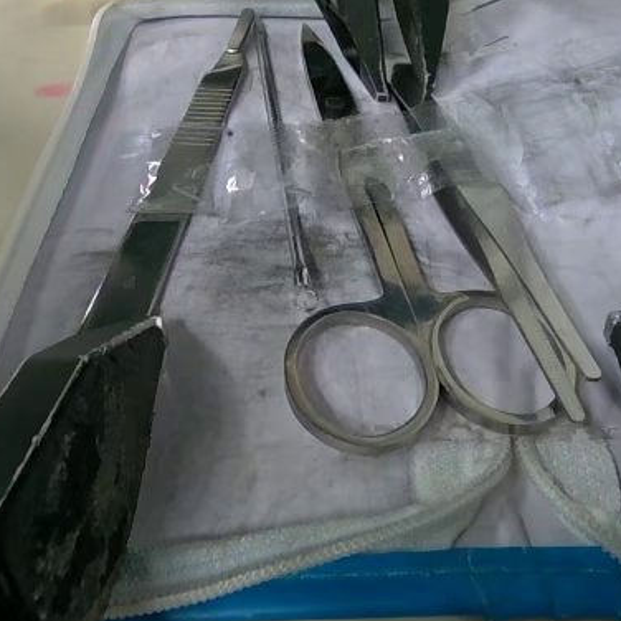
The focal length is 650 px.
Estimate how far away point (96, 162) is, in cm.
12.9
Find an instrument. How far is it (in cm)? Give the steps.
Position in the image: (410, 311)
Edges: (338, 305), (575, 419)
Size in pixels = √((575 - 338)² + (419 - 305)²) = 263 px
Actual size ≈ 3.9 cm
Depth = focal length · actual size / size in pixels = 650 · 3.9 / 263 = 9.6 cm
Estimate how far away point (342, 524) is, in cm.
8.2
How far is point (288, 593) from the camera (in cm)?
7.8
